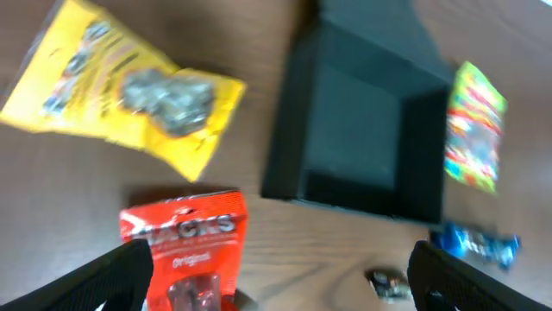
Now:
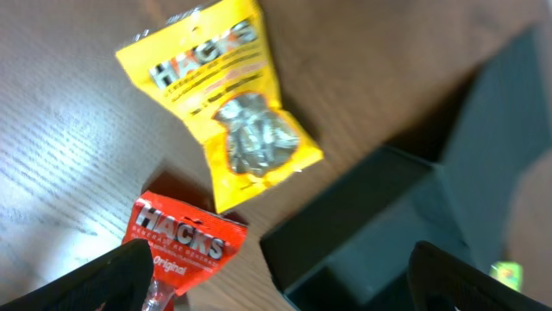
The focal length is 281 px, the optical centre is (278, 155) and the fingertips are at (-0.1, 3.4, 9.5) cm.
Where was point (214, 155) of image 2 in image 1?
[152, 141]
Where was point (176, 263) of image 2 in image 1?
[196, 254]
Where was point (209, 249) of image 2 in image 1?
[218, 227]
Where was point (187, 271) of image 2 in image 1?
[212, 254]
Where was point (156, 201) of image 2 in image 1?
[139, 218]
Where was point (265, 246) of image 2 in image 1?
[267, 193]
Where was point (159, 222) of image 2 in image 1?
[157, 235]
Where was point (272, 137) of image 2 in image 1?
[189, 95]
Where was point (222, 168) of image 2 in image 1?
[168, 144]
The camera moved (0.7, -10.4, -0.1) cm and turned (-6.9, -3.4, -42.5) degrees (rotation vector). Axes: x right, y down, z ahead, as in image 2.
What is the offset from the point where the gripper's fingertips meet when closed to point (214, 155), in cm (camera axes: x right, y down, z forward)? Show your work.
In image 1: (152, 141)
Lens distortion: small
Without the rotation = (152, 141) rotated by (6.9, 3.4, 42.5) degrees = (221, 33)
Disparity in y = 33 - 155 = -122 px
Pixels from centre = 33 - 155 = -122 px
Depth = (focal length * move down - pixels from centre * move ahead) / disparity = (281 * (-10.4) - (-122) * (-0.1)) / (-122) = (-2922.4 - 12.2) / (-122) = -2934.6 / (-122) = 24.1 cm
Right of the camera = (x - centre x) * depth / focal length = (214 - 278) * 24.1 / 281 = -5.5 cm
Down from the camera = (y - centre y) * depth / focal length = (155 - 155) * 24.1 / 281 = 0.0 cm
From the fingertips = (right, down, depth) - fingertips = (-5.5, 0.0, 24.1) - (-0.1, 3.4, 9.5) = (-5.4, -3.4, 14.6) cm
Between the fingers? no
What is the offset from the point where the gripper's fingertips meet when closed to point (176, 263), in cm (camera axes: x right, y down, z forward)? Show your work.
In image 1: (196, 254)
Lens distortion: small
Without the rotation = (196, 254) rotated by (6.9, 3.4, 42.5) degrees = (182, 147)
Disparity in y = 147 - 263 = -116 px
Pixels from centre = 147 - 155 = -8 px
Depth = (focal length * move down - pixels from centre * move ahead) / disparity = (281 * (-10.4) - (-8) * (-0.1)) / (-116) = (-2922.4 - 0.8) / (-116) = -2923.2 / (-116) = 25.2 cm
Right of the camera = (x - centre x) * depth / focal length = (176 - 278) * 25.2 / 281 = -9.1 cm
Down from the camera = (y - centre y) * depth / focal length = (263 - 155) * 25.2 / 281 = 9.7 cm
From the fingertips = (right, down, depth) - fingertips = (-9.1, 9.7, 25.2) - (-0.1, 3.4, 9.5) = (-9.0, 6.3, 15.7) cm
Between the fingers? no
